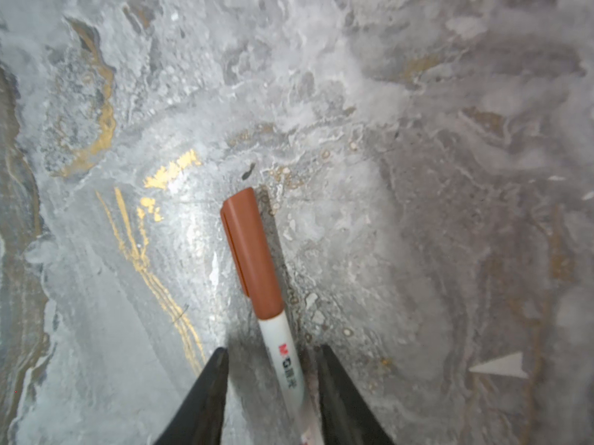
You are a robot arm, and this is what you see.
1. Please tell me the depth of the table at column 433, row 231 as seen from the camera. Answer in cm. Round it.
9 centimeters
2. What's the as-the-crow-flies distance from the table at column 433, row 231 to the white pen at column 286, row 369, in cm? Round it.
7 centimeters
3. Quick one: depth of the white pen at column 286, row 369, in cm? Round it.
9 centimeters
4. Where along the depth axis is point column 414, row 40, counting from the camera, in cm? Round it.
8 centimeters
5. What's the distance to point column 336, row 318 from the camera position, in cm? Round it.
9 centimeters
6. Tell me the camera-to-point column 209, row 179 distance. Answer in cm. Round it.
9 centimeters
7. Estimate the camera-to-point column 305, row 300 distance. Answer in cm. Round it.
9 centimeters
